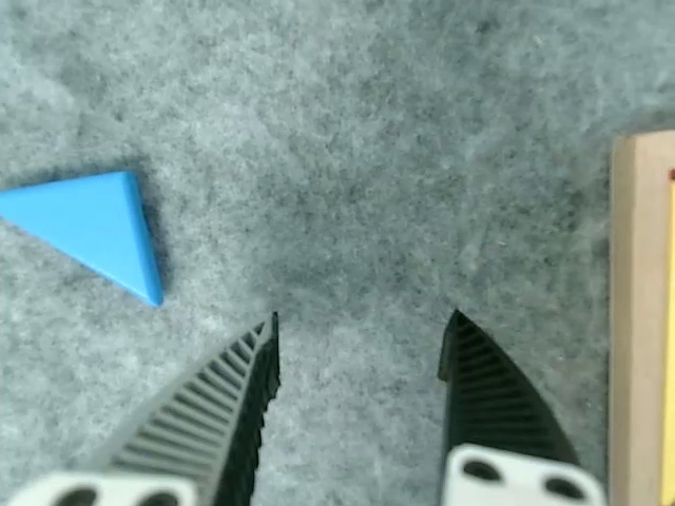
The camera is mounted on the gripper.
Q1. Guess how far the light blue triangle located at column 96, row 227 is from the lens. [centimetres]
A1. 11.2 centimetres

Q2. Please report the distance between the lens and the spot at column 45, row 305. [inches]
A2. 4.8 inches

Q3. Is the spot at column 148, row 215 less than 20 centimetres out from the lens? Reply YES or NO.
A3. YES

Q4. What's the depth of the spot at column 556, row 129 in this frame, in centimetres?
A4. 11.4 centimetres

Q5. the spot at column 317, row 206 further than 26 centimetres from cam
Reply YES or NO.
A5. NO

